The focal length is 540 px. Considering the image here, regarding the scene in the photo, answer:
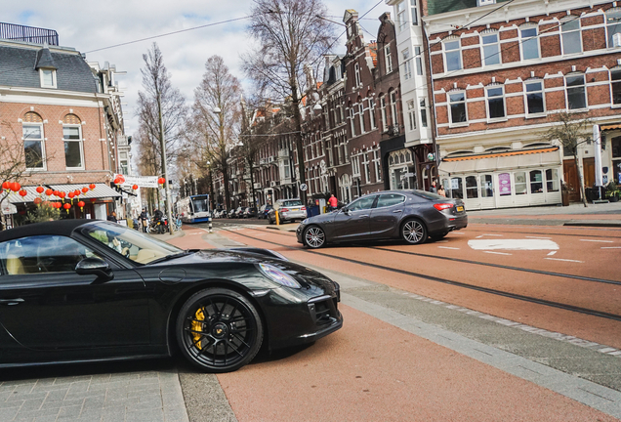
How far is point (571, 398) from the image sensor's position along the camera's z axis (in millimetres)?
3258

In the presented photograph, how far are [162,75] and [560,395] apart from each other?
134 ft

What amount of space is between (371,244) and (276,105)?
866 inches

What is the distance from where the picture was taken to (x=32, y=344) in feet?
13.7

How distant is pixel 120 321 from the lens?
4.16 meters

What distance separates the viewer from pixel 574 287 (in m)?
6.96

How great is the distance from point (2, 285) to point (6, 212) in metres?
18.7

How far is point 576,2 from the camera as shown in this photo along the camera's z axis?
2950cm

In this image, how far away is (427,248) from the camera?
40.7ft

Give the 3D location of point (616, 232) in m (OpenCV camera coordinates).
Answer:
(7.18, 0.52, 12.59)

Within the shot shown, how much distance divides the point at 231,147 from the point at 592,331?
58954 millimetres

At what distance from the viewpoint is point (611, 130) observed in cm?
2922

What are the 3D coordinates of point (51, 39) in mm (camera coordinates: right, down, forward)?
(-17041, -11264, 35250)

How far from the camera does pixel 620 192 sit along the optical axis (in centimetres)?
2564

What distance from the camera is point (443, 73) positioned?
3153cm

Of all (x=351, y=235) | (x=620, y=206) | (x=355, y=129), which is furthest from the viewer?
(x=355, y=129)

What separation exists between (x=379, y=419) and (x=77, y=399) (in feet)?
7.06

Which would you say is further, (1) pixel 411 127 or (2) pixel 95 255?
(1) pixel 411 127

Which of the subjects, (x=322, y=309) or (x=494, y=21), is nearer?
(x=322, y=309)

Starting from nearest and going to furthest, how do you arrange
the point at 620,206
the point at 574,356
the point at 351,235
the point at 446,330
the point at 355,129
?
the point at 574,356 < the point at 446,330 < the point at 351,235 < the point at 620,206 < the point at 355,129

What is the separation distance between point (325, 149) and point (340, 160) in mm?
4242

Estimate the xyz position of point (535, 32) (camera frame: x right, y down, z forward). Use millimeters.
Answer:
(12729, -10078, 30328)

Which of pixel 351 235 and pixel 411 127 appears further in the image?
pixel 411 127
